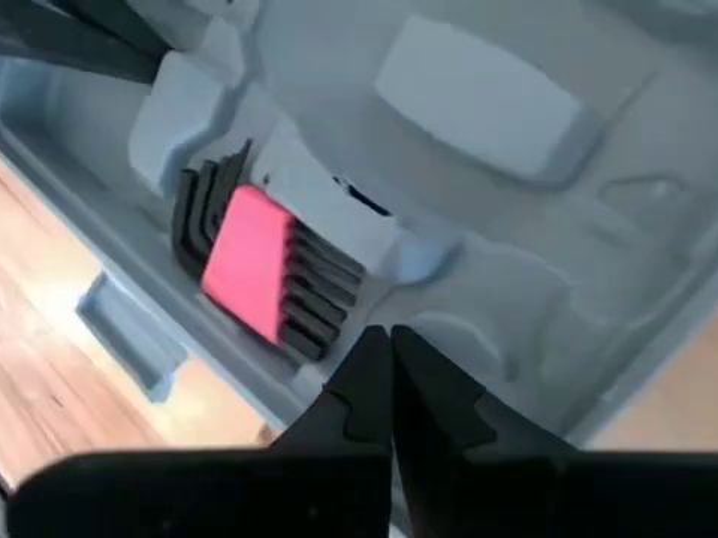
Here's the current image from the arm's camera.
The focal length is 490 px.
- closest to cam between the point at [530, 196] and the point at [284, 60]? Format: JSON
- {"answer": "point at [530, 196]"}
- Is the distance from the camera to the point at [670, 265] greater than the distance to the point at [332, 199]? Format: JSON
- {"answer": false}
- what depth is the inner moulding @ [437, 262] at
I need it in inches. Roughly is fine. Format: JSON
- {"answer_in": 5}
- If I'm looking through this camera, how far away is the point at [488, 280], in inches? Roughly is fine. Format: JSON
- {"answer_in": 5}
